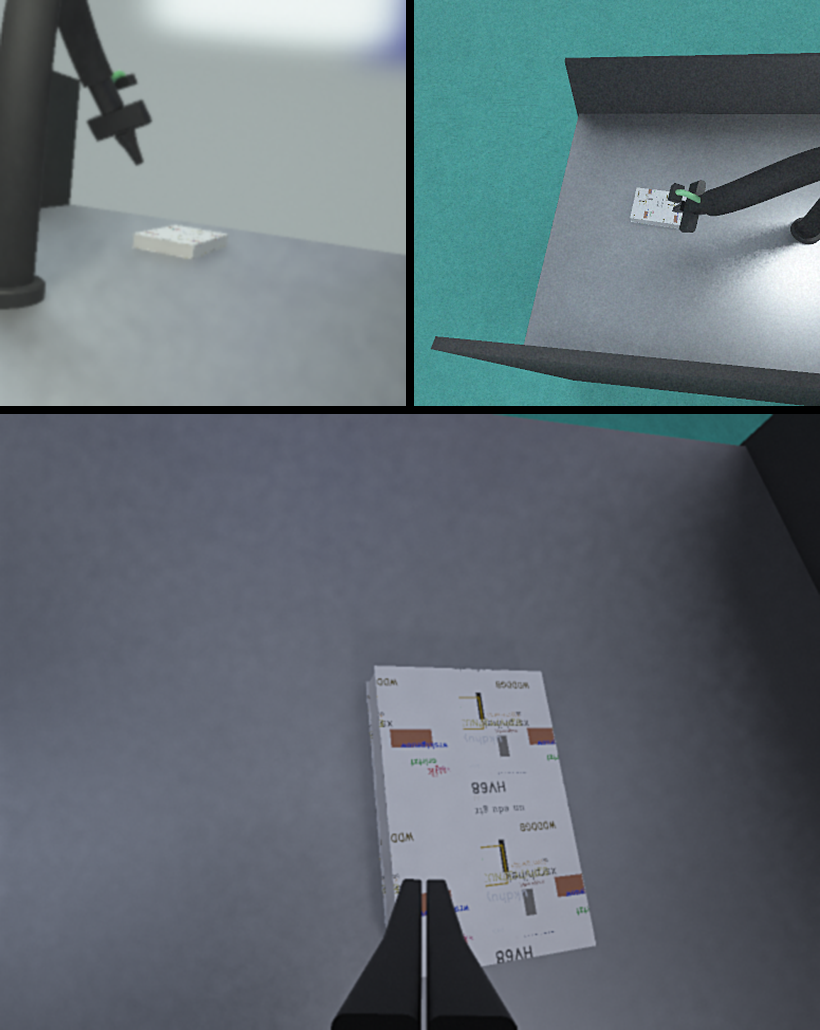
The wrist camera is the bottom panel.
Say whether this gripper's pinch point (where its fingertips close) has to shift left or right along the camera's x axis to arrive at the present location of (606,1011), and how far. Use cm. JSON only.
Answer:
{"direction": "right", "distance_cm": 12.8}

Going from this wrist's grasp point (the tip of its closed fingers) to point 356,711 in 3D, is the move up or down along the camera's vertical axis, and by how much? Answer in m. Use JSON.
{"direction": "up", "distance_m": 0.062}

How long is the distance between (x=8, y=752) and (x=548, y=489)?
0.484 m

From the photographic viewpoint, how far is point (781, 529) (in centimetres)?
57.5

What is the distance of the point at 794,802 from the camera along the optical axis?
438mm

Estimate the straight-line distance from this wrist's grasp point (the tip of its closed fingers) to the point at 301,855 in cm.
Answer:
16.6

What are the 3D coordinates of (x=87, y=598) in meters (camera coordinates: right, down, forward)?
(-0.207, -0.079, 0.307)

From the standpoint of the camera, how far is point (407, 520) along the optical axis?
0.407m

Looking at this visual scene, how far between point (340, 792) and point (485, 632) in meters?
0.180

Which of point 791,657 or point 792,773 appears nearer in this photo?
point 792,773

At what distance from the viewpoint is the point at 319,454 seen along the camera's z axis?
40.1 cm

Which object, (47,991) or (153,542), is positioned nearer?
(47,991)

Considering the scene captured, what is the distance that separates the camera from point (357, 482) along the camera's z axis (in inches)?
15.91

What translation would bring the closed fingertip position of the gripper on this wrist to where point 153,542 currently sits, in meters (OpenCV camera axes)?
(-0.183, -0.179, 0.183)

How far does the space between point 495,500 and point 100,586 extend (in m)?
0.334

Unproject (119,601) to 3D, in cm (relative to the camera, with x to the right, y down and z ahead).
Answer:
(-18.9, -7.8, 31.3)

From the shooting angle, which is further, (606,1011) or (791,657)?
(791,657)

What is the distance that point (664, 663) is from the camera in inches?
17.50

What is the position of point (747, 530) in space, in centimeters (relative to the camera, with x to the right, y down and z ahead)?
(39.0, -22.0, 55.3)

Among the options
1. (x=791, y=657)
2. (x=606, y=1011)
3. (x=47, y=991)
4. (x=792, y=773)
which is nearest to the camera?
(x=47, y=991)

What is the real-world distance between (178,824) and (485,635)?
26.3cm

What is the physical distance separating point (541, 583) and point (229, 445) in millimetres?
281

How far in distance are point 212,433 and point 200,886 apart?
1.107 feet

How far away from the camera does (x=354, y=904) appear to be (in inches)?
11.69

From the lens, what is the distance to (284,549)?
36.2cm

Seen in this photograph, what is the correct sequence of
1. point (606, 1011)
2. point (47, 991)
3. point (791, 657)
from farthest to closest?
1. point (791, 657)
2. point (606, 1011)
3. point (47, 991)

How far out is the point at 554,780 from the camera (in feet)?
1.102
